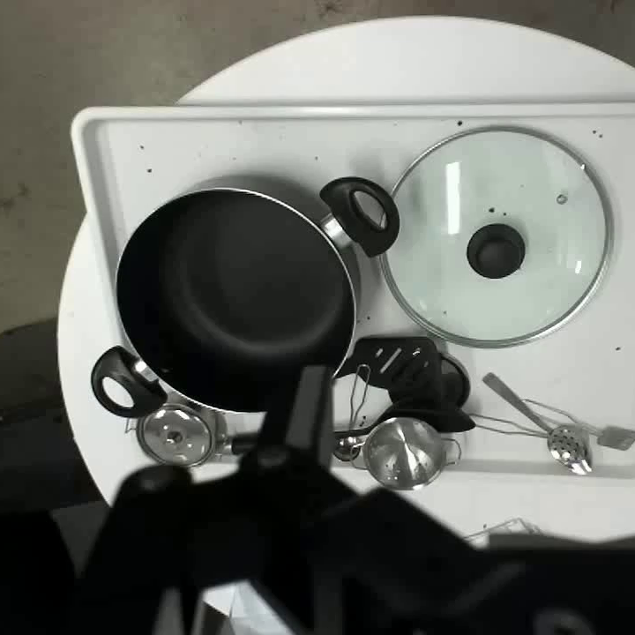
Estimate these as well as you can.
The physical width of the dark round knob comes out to 61 mm.
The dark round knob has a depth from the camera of 678 mm.
